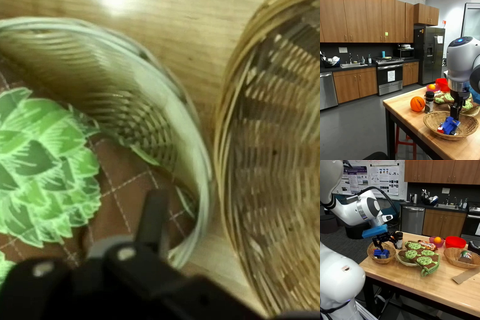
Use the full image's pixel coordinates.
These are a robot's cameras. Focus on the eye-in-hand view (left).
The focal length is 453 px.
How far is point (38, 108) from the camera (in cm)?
22.0
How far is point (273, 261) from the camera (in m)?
0.24
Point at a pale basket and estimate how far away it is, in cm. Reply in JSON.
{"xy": [111, 77], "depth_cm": 25.5}
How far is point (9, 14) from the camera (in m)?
0.28
